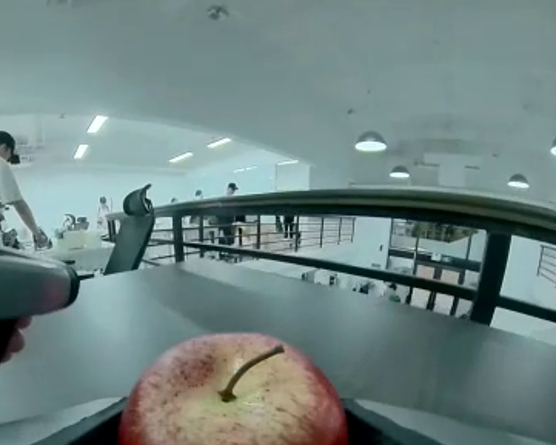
Q: Distance of the surface at (305, 107) from the lens? Measure in feet.
A: About 15.1 ft.
Q: Distance of the surface at (131, 93) from the lens? Measure in feet.
A: About 7.9 ft.
Q: Distance of the surface at (336, 307) from the lens? Measure in feet.
A: About 1.6 ft.
Q: Distance of the surface at (153, 328) from the lens? Measure in feet.
A: About 1.1 ft.
